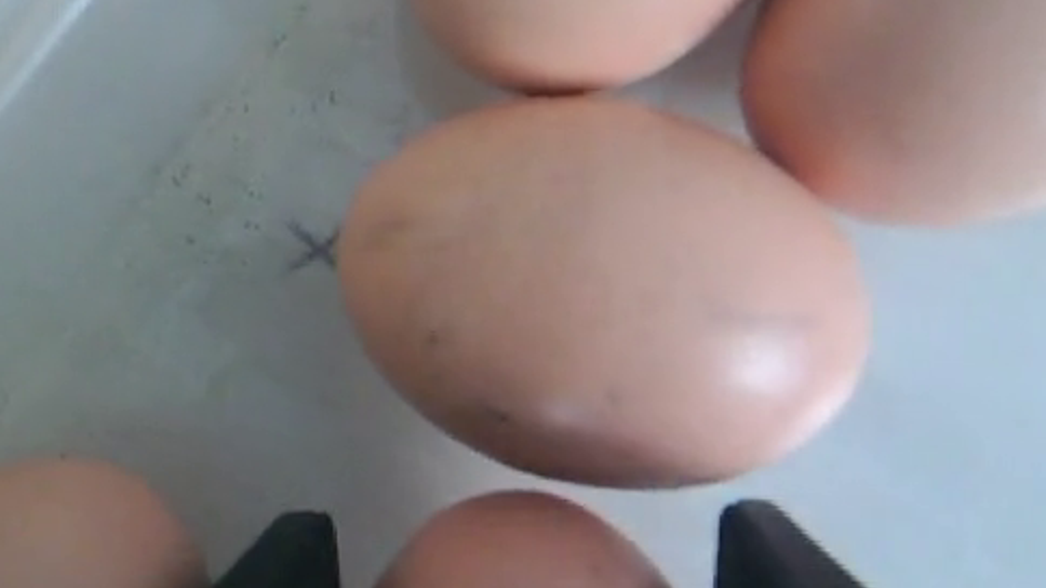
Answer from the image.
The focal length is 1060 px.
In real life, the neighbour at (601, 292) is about 2 inches long.
